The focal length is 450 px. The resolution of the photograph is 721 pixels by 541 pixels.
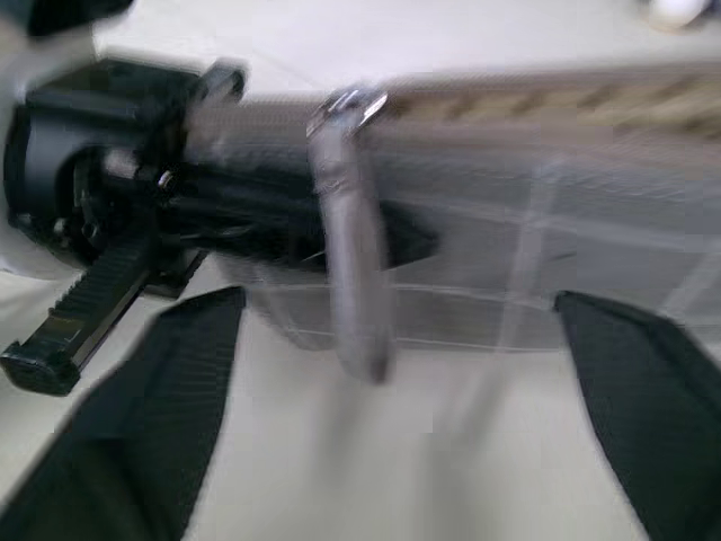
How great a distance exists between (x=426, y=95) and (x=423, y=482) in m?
0.137

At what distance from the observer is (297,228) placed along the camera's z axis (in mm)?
114

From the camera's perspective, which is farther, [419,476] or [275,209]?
[419,476]

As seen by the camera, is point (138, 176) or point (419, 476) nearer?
point (138, 176)

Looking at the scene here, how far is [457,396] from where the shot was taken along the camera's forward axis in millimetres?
184

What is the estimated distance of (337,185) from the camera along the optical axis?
4.08 inches

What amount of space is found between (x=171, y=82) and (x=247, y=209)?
4.1 centimetres

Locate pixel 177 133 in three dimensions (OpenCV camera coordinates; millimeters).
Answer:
(-45, -35, 113)

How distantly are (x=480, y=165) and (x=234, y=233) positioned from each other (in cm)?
6.6

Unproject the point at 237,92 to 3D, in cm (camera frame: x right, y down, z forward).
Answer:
(-3.8, -5.8, 14.4)

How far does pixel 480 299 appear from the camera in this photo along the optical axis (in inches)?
6.07

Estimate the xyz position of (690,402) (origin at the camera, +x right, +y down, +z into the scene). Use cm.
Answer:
(4.7, 1.9, 6.1)

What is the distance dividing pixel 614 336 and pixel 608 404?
0.040 feet

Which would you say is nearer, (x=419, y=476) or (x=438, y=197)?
(x=438, y=197)

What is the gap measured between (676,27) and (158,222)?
0.480 meters

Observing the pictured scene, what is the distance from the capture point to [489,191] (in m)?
0.114

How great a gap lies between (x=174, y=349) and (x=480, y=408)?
0.477 ft

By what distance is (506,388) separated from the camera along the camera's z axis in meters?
0.184

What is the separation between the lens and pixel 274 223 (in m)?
0.115

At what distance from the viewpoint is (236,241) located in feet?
0.399

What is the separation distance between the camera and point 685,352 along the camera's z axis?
6.8cm
